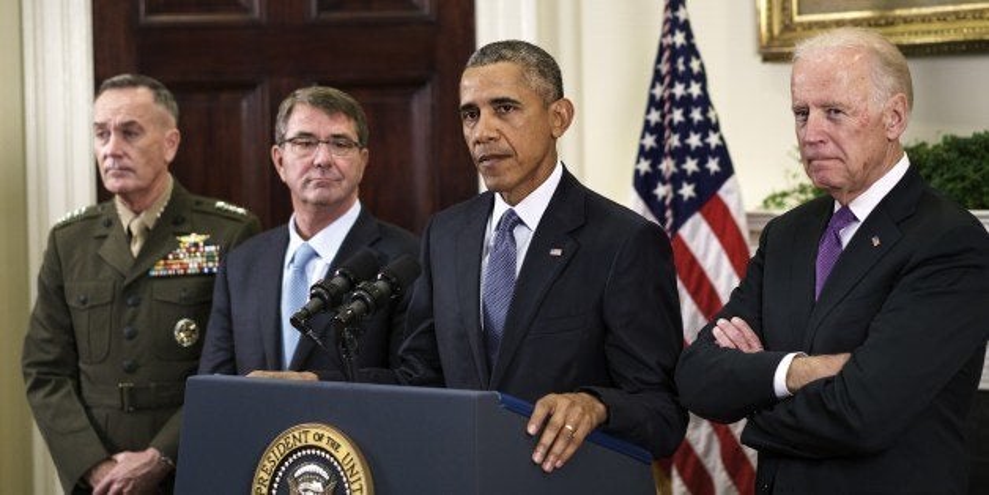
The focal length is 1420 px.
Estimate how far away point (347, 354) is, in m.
2.518
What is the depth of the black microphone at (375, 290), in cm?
254.5
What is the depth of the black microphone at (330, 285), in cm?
262.1
